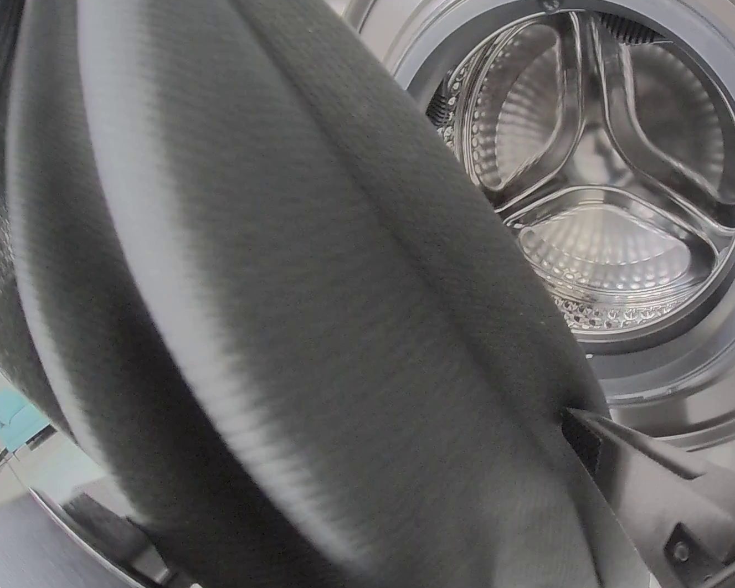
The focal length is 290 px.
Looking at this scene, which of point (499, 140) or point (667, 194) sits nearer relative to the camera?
point (667, 194)

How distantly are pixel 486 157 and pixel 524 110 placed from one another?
114 millimetres

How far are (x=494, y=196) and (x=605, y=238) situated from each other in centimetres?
21.2

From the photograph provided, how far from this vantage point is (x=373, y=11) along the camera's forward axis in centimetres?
17.0

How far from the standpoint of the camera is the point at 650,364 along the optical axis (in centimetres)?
14.7

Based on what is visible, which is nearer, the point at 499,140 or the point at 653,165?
the point at 653,165

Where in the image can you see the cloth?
[255, 286]

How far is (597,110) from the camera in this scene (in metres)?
0.26

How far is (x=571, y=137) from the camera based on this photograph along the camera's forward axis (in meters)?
0.30

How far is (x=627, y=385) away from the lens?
15.7 centimetres

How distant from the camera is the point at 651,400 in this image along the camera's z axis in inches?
5.58

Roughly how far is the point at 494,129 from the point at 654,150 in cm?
26.1

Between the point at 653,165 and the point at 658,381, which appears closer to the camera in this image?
the point at 658,381

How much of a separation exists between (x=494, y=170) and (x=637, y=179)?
246mm

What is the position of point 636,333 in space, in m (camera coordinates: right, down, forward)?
(0.242, 0.043, 0.192)

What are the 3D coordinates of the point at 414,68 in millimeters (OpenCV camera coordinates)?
(28, -162, 169)

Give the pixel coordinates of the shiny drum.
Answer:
(609,175)

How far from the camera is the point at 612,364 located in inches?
7.49

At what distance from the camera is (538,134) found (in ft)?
1.15
